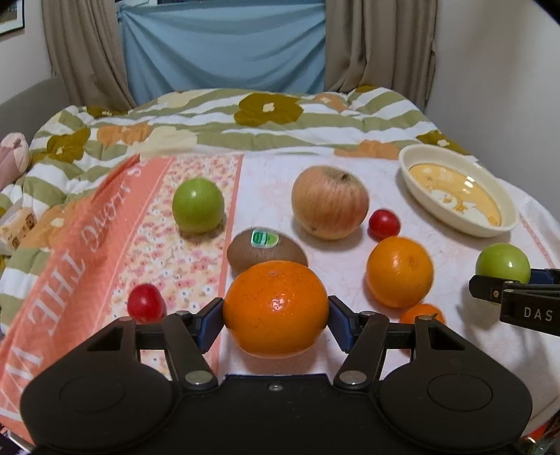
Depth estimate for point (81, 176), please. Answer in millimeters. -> 694 mm
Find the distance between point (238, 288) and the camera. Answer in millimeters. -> 135 mm
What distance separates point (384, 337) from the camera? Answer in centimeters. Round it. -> 8 cm
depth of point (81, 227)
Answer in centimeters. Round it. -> 21 cm
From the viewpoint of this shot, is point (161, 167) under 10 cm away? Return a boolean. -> false
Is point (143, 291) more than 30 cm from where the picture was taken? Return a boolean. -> false
